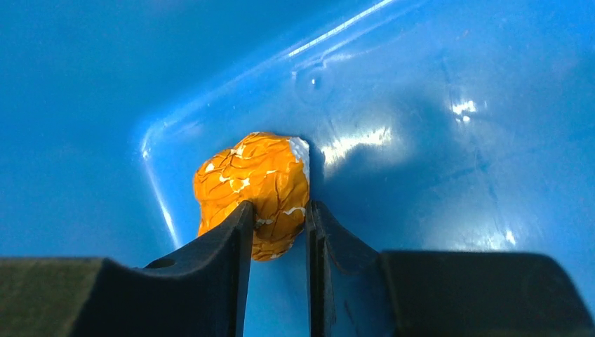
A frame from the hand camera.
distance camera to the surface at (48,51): 11.2 centimetres
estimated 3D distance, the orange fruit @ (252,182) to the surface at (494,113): 10.7 centimetres
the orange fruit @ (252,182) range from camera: 14.0 centimetres
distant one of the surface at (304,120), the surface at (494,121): the surface at (304,120)
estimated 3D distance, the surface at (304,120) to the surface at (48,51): 10.6 centimetres
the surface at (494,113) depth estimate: 12.5 centimetres
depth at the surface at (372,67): 13.9 centimetres
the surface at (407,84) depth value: 13.5 centimetres
